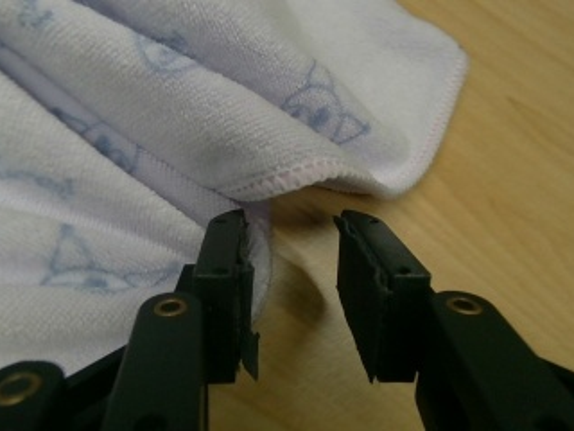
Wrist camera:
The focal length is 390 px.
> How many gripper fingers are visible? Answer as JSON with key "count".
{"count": 2}
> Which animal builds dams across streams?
The beaver
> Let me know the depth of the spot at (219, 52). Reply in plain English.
I'd estimate 0.117 m.
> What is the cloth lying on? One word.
Table
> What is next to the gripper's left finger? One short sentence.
A white cloth with blue drawings is next to the left finger.
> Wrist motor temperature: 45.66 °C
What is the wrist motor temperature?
45.66 °C
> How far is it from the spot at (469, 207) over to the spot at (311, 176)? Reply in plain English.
It comes to 0.086 m.
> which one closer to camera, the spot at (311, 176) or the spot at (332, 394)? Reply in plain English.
The spot at (311, 176) is closer to the camera.
